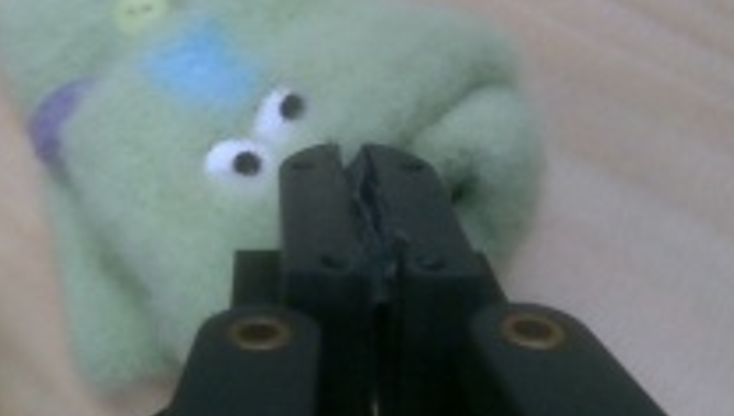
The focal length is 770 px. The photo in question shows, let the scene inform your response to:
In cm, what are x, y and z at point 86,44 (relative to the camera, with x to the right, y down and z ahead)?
(-5.3, -3.1, 13.9)

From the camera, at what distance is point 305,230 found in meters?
0.082

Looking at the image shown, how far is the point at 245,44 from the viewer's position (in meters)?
0.114

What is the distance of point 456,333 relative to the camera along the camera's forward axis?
0.078 m

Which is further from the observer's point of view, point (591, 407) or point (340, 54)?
point (340, 54)

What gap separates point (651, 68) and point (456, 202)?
2.53 inches

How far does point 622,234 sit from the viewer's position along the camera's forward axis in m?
0.139

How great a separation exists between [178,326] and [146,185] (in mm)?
20

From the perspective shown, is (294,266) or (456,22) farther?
(456,22)

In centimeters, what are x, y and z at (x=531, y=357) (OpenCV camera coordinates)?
(1.4, 1.3, 7.1)

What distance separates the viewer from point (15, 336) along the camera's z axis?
0.140 m

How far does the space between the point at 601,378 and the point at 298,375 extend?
2.6cm

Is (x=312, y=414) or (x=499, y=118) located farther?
(x=499, y=118)

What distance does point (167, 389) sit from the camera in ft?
0.399

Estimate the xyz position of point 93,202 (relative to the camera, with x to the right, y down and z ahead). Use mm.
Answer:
(-39, -1, 106)

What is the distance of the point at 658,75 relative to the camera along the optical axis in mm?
148

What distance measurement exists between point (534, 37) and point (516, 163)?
0.061 meters

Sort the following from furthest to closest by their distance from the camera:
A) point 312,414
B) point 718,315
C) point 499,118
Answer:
point 718,315, point 499,118, point 312,414

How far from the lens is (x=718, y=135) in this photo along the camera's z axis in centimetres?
14.3

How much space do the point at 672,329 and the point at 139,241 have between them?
8.7cm

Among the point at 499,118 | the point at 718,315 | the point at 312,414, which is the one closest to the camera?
the point at 312,414

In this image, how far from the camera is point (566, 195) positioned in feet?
0.465

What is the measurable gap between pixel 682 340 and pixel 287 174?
0.076 meters
